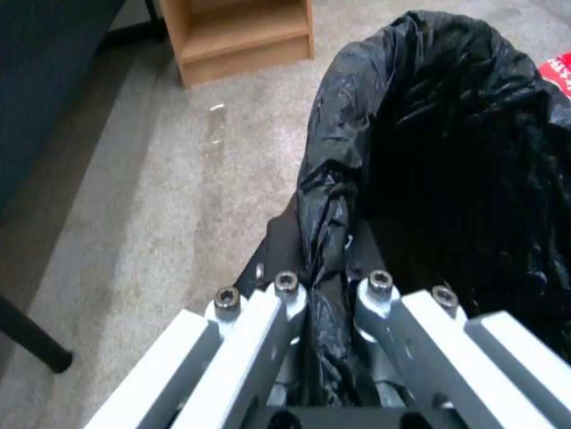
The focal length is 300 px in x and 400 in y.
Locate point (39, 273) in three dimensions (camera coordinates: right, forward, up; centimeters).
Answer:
(-47.3, 56.9, -8.5)

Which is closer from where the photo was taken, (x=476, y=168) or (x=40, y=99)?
(x=476, y=168)

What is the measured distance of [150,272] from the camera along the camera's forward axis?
0.536 m

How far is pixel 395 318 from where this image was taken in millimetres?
83

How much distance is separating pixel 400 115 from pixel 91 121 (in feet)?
3.150

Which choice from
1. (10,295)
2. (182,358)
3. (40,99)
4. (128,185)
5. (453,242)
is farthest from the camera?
(128,185)

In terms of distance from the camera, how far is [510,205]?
0.650 feet

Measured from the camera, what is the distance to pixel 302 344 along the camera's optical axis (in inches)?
3.76

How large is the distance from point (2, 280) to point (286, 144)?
1.963ft

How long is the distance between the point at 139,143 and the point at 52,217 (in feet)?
0.754

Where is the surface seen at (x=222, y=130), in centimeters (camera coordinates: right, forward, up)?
(-15.7, 75.0, 15.7)

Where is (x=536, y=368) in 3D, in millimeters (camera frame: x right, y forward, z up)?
(55, 64, -25)

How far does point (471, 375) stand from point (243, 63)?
92.5cm

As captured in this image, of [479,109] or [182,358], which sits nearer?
[182,358]

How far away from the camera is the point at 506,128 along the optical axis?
18.0 centimetres

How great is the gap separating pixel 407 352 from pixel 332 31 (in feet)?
3.415

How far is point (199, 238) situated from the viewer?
56.4 cm

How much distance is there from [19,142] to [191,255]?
0.892 feet

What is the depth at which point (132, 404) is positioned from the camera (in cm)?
6.2

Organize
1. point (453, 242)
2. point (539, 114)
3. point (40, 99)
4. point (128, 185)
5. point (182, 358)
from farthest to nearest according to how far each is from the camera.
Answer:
point (128, 185), point (40, 99), point (453, 242), point (539, 114), point (182, 358)

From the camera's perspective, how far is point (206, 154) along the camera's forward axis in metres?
0.708

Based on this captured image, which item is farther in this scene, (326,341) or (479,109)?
(479,109)

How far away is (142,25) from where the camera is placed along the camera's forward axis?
45.54 inches
